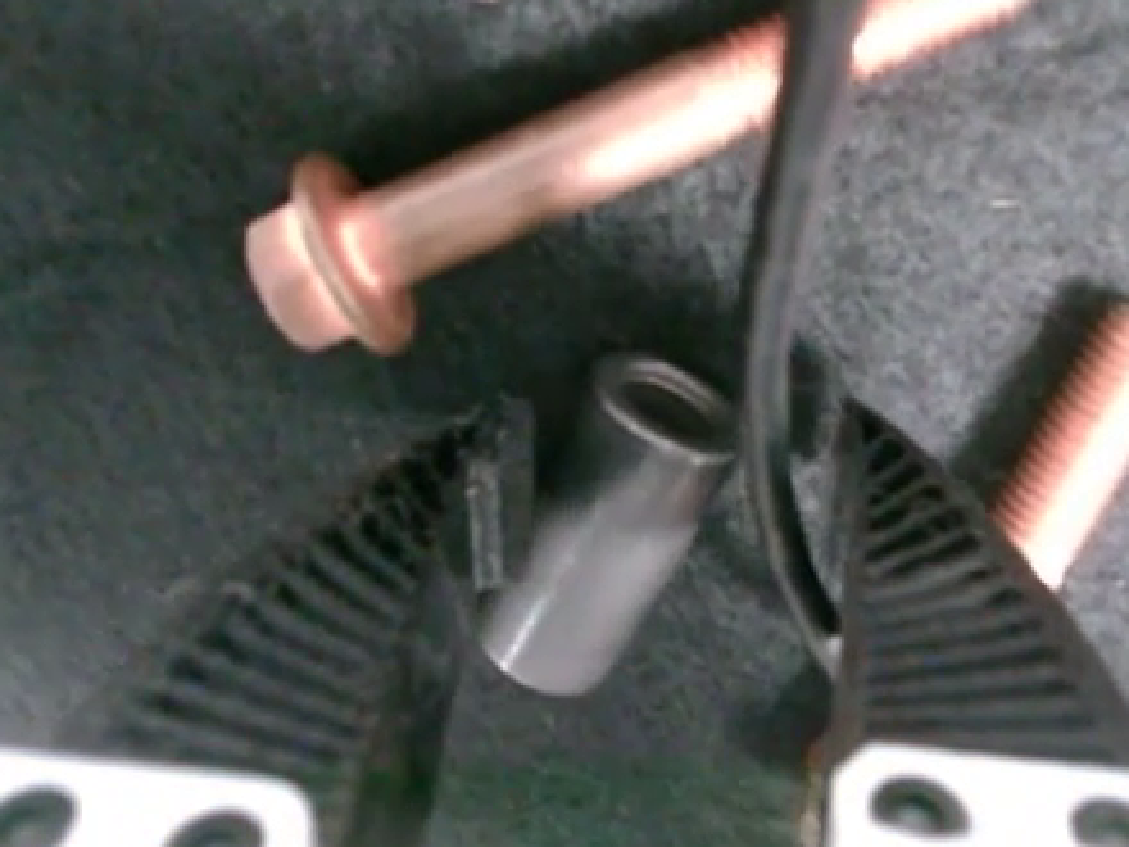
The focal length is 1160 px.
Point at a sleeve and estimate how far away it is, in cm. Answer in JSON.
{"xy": [604, 555], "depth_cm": 12.5}
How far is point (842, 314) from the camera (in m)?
0.138
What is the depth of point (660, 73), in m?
0.124
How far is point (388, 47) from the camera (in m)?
0.134
